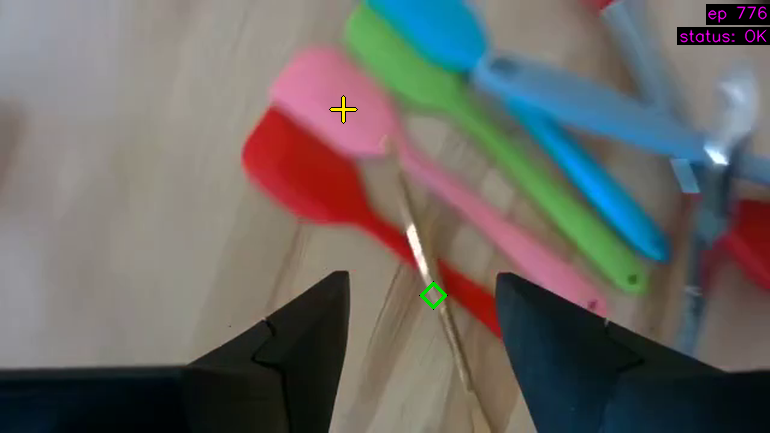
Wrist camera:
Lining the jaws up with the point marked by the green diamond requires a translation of 1.3 cm to the right and 5.1 cm down.
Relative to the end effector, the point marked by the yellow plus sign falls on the left.
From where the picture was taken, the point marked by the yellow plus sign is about 18.9 cm away.
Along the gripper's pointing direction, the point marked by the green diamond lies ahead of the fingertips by 8.1 cm.
